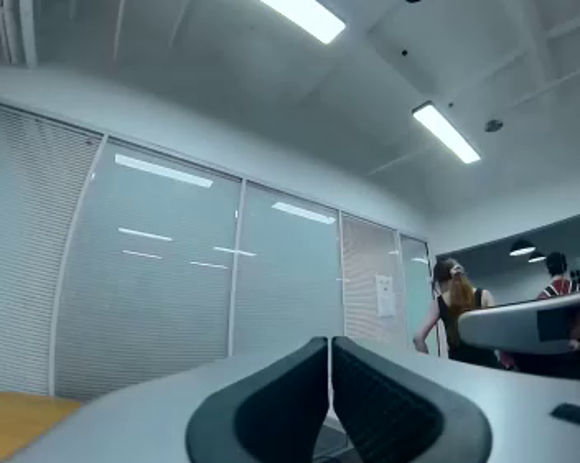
the spot at pixel (340, 183) or the spot at pixel (416, 206) in front = the spot at pixel (340, 183)
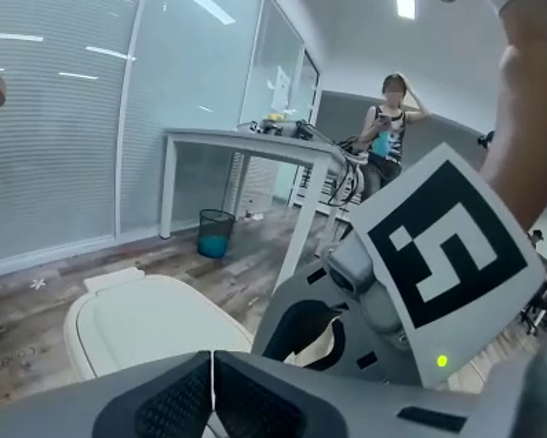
the spot at pixel (36, 375) or the spot at pixel (102, 216) in front = the spot at pixel (36, 375)
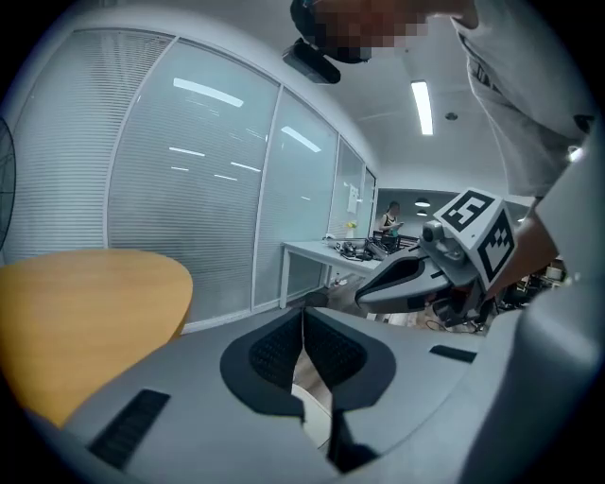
the spot at pixel (342, 135) or the spot at pixel (402, 166) in front = the spot at pixel (342, 135)
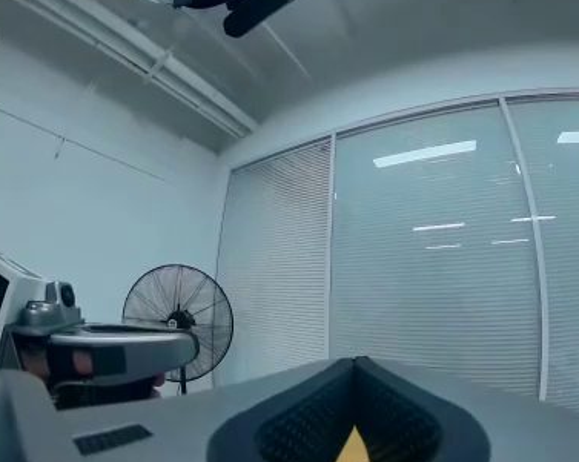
the spot at pixel (192, 270) or the spot at pixel (381, 286) in front = the spot at pixel (381, 286)
